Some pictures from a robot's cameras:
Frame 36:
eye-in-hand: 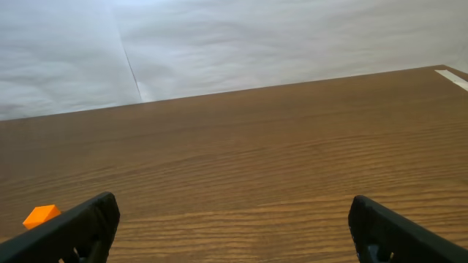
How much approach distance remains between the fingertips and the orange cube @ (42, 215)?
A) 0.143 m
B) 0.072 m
A)

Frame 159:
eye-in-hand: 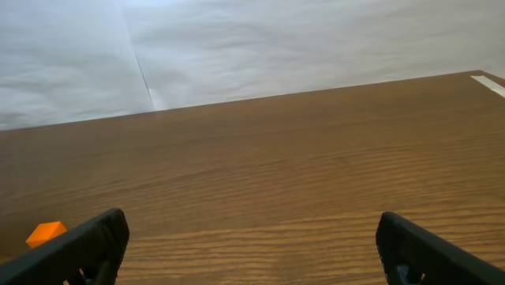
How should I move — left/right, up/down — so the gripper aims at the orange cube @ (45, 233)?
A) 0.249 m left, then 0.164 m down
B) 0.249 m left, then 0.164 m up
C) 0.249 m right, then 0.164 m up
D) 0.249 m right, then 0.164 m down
A)

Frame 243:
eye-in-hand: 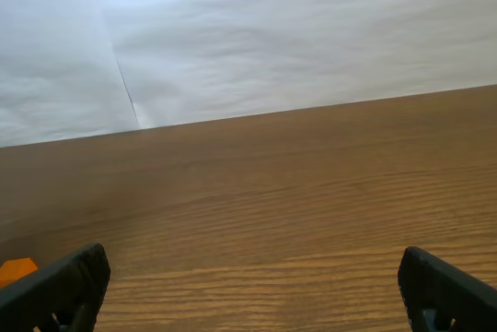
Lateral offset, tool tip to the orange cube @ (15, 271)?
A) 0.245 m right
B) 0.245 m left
B)

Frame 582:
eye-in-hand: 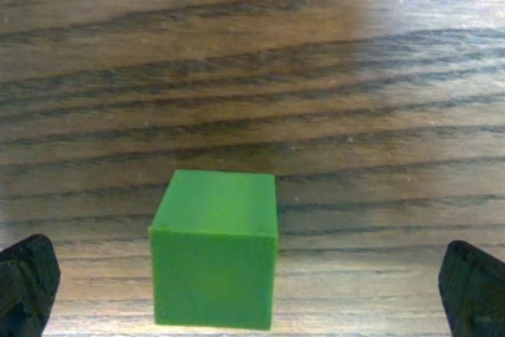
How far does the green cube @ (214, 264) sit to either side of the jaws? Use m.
0.007 m left.

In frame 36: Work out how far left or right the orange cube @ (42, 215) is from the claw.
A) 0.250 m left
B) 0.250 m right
A)

